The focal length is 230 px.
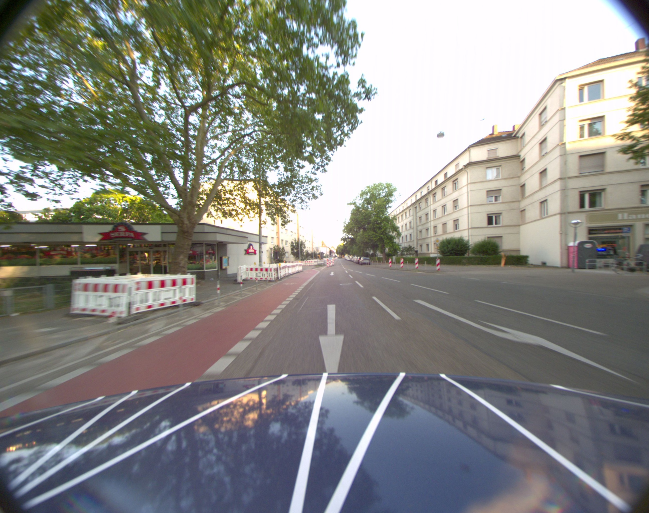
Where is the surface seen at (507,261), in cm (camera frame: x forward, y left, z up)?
(2235, -1782, -19)

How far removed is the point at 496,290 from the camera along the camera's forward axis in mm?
9772

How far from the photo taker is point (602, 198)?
1908cm

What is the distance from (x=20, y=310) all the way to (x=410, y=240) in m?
58.0

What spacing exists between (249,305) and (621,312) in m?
11.2

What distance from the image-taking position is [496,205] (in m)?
29.2

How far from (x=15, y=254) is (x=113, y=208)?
3079 cm

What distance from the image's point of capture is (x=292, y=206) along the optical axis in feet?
66.5

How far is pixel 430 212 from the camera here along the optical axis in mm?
43901

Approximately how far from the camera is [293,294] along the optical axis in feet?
36.3

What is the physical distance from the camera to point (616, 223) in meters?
18.6

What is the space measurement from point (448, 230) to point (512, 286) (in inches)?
1136

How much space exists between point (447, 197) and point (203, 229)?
35.6 meters

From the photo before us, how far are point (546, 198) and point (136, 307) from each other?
32640 millimetres

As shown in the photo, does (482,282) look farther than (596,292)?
Yes

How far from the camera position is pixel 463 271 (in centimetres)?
1967

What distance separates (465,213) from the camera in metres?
31.6

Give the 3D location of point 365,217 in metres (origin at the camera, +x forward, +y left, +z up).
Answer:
(45.83, -7.92, 8.38)

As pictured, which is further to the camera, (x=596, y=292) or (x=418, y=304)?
(x=596, y=292)

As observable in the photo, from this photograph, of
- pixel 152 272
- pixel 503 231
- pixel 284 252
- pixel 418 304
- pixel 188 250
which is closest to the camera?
pixel 418 304

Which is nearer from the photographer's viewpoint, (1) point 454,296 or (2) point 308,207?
(1) point 454,296

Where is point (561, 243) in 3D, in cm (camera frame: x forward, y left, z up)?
(1999, -2070, 139)

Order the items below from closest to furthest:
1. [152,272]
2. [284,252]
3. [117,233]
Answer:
[117,233] < [152,272] < [284,252]
